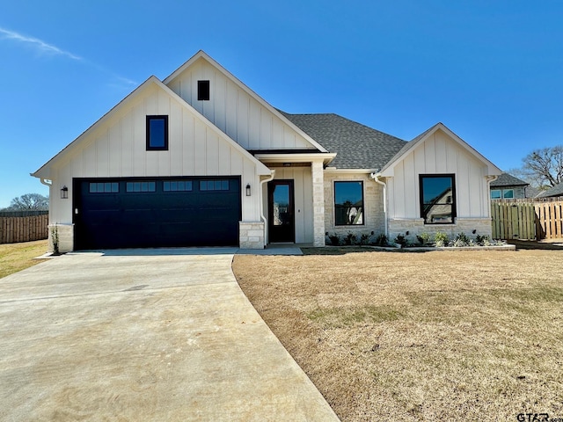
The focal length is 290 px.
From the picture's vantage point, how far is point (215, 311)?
408 centimetres

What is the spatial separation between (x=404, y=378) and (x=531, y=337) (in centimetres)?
168

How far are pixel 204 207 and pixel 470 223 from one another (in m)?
10.1

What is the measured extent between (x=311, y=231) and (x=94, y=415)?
10.6 m

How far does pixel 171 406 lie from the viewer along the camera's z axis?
208 centimetres

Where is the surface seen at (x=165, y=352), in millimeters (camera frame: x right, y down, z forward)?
(-1151, 1414, 2932)

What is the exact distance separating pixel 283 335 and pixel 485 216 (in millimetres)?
11504

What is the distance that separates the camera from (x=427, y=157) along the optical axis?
1153cm

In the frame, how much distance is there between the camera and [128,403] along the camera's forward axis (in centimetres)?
214

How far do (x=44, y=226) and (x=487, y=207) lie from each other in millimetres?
22679

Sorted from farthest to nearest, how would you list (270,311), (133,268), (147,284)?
(133,268)
(147,284)
(270,311)

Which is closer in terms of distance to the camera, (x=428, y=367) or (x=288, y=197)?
(x=428, y=367)

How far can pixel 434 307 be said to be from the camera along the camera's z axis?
12.7ft

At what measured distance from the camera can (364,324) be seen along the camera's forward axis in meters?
3.38

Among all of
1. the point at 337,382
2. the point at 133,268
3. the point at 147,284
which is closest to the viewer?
the point at 337,382

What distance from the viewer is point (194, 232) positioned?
10.5 m

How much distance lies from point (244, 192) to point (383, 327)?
7.80 metres

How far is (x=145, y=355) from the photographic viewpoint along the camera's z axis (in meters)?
2.89

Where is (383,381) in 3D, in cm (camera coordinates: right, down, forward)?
(79, 132, 228)

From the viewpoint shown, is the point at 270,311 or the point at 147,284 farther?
the point at 147,284

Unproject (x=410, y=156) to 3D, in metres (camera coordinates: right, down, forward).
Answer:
(5.07, -2.13, 11.59)

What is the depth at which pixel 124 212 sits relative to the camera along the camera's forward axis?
1040 centimetres
